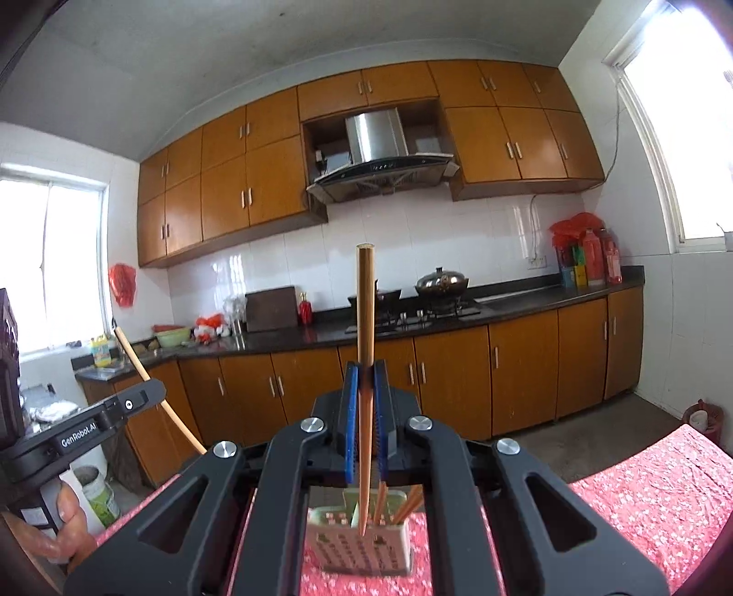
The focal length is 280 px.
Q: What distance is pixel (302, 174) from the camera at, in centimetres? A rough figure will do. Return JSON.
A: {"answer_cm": 162}
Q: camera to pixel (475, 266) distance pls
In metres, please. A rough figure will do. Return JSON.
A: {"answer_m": 1.89}
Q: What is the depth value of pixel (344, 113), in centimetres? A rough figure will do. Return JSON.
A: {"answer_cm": 158}
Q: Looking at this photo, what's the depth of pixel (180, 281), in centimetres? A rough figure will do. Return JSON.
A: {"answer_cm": 225}
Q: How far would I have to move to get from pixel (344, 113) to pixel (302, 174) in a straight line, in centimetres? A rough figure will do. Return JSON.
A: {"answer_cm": 52}
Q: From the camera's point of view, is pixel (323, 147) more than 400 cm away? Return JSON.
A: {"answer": false}
